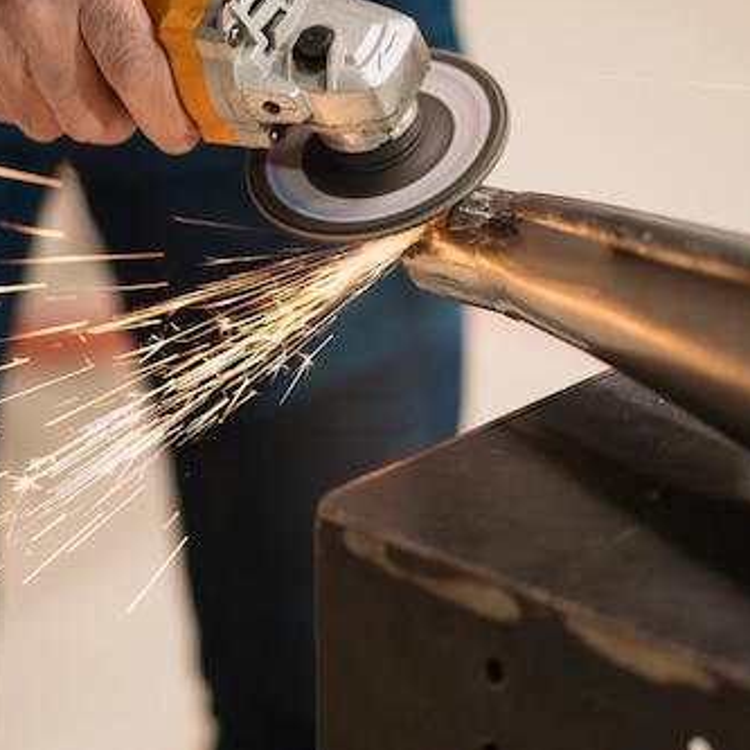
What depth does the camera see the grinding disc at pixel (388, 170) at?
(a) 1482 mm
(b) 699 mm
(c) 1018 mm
c
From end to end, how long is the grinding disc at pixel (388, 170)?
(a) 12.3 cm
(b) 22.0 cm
a
